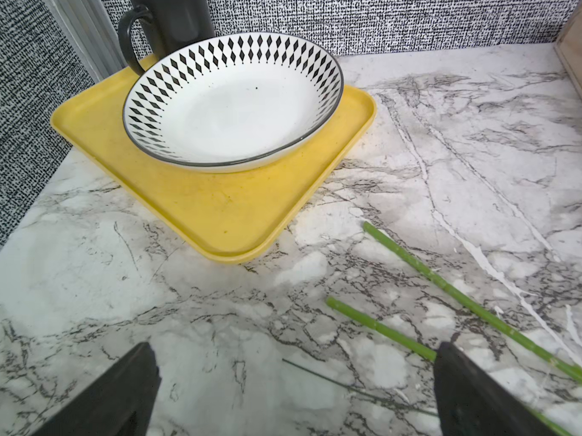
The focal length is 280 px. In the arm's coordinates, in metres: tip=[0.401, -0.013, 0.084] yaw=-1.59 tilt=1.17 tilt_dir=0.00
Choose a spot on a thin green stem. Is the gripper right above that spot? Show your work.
Thin green stem: at (574, 372)
Spot straight below the gripper: (296, 390)
Gap right in the image: about 0.145 m
Gap up in the image: about 0.005 m
Image right, in the arm's axes = (cos(yaw), sin(yaw)) = (cos(-1.59), sin(-1.59)) = (-0.019, -1.000)
Image up, in the arm's axes = (-sin(yaw), cos(yaw)) = (1.000, -0.019)
Move = gap right * image right + gap up * image up = 0.145 * (-0.019, -1.000) + 0.005 * (1.000, -0.019) = (0.002, -0.145) m
Goal = tip + move = (0.401, -0.013) + (0.002, -0.145) = (0.403, -0.158) m
Length of the move = sqrt(0.002^2 + (-0.145)^2) = 0.145 m
Lined up (within 0.02 m)? 0.145 >= 0.02, so no
